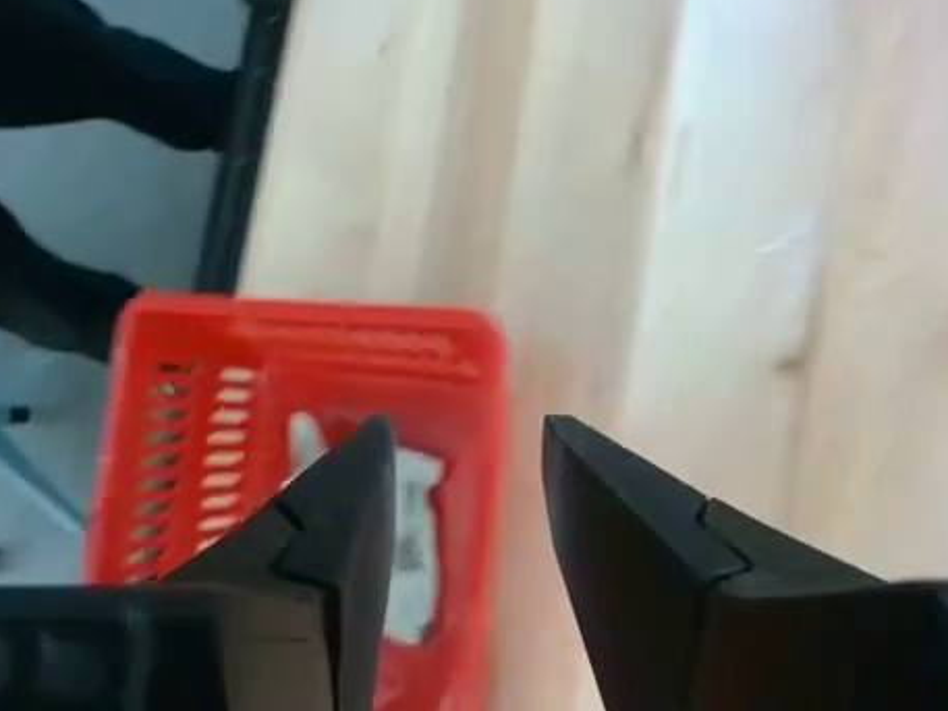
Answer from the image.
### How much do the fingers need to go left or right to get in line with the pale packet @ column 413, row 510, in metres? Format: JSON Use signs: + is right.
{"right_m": -0.012}

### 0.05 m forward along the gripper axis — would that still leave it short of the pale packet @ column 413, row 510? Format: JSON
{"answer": true}

